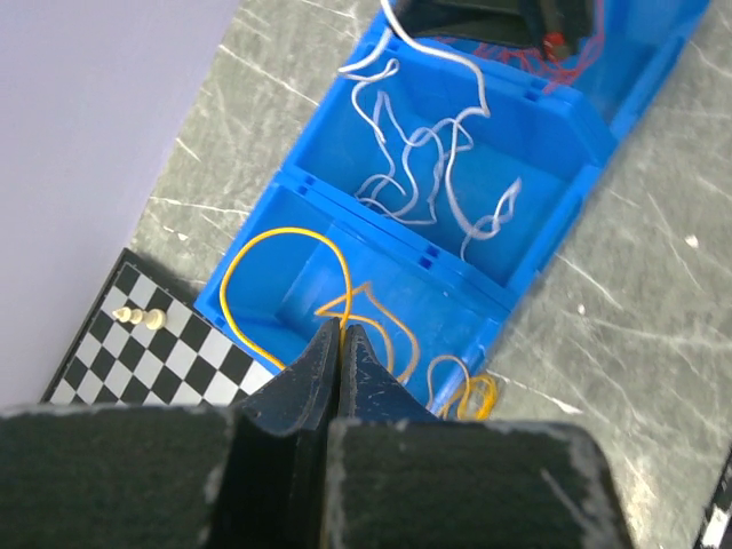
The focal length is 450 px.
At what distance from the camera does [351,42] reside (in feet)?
1.833

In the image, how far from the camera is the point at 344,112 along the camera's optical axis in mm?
432

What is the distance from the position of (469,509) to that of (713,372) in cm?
43.4

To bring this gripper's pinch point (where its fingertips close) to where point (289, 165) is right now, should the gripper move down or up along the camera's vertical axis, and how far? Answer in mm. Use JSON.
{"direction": "up", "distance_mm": 122}

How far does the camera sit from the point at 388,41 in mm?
397

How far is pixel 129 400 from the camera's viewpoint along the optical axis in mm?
546

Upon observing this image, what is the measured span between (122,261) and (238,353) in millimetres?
236

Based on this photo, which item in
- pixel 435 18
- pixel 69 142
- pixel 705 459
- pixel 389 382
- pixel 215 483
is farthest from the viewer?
pixel 69 142

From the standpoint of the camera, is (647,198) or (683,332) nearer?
(683,332)

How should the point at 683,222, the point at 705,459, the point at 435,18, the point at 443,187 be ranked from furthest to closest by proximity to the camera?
the point at 443,187
the point at 683,222
the point at 705,459
the point at 435,18

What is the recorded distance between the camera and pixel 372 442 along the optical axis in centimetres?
3.2

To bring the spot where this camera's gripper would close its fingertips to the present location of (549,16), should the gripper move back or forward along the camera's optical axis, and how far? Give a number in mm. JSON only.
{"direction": "forward", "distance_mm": 26}

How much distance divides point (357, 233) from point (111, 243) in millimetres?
393

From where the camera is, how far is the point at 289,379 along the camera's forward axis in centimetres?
9.4

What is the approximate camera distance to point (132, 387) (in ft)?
1.801

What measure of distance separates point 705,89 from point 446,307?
0.306 metres

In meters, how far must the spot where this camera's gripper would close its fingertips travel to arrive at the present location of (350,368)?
0.049

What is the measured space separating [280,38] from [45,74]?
284 millimetres

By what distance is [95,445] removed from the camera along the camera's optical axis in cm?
3.2

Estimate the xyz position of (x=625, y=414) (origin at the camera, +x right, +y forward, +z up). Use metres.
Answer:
(0.220, 0.375, -0.116)

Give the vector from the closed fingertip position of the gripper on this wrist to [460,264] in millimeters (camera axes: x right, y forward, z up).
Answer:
(78, 188, 27)

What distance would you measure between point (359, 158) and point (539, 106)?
0.661ft

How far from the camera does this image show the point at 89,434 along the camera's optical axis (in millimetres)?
33

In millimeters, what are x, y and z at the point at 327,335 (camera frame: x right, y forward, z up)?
(-10, 126, -16)

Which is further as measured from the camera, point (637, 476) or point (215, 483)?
point (637, 476)

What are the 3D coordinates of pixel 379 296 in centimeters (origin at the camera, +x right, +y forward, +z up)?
(1.6, 47.4, -2.0)

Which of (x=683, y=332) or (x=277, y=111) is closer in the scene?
(x=683, y=332)
